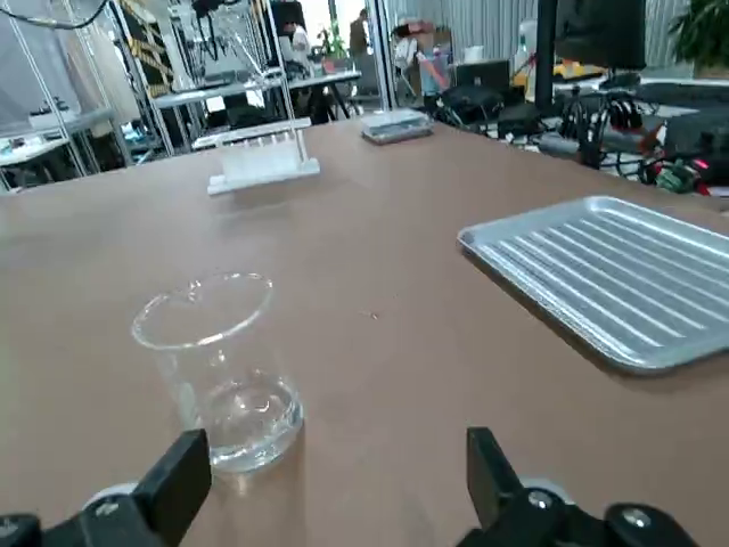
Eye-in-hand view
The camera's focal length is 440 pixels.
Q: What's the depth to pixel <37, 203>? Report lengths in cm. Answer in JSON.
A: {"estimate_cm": 105.4}
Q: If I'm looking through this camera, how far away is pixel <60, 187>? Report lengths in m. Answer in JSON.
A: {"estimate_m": 1.186}
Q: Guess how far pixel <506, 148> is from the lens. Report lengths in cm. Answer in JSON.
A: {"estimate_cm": 81.3}
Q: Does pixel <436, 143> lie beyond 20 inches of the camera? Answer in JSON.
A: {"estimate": true}
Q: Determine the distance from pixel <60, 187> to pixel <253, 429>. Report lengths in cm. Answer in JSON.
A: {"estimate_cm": 122.8}
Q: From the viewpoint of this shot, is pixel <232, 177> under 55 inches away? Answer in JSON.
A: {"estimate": true}
